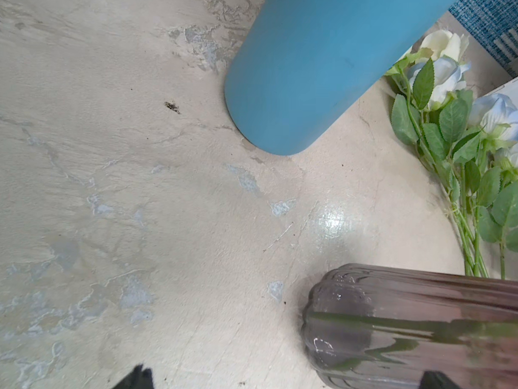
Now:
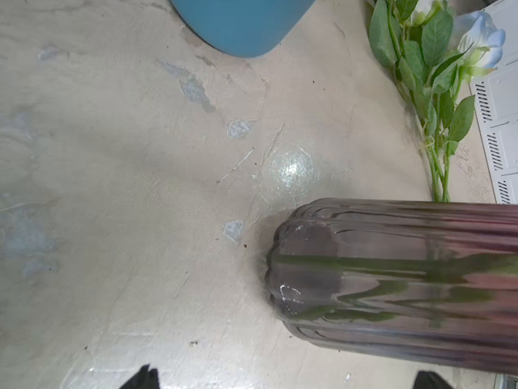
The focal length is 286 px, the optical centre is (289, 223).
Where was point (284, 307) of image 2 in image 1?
[317, 358]
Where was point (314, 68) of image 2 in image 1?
[343, 155]
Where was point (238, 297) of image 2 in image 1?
[278, 346]
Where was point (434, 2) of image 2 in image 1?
[447, 93]
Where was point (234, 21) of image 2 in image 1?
[279, 136]
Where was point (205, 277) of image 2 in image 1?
[253, 328]
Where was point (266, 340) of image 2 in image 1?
[301, 387]
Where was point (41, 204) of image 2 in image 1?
[145, 270]
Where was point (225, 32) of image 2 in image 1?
[273, 142]
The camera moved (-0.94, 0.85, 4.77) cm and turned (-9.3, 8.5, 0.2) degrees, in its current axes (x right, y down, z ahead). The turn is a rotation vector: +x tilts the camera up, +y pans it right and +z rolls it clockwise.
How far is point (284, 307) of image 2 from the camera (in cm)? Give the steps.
In image 1: (317, 358)
Lens distortion: small, but non-square pixels can throw off triangulation
Depth ~ 19.6 cm
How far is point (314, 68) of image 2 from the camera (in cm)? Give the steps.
In image 1: (343, 155)
Lens distortion: small, but non-square pixels can throw off triangulation
Depth ~ 25.4 cm
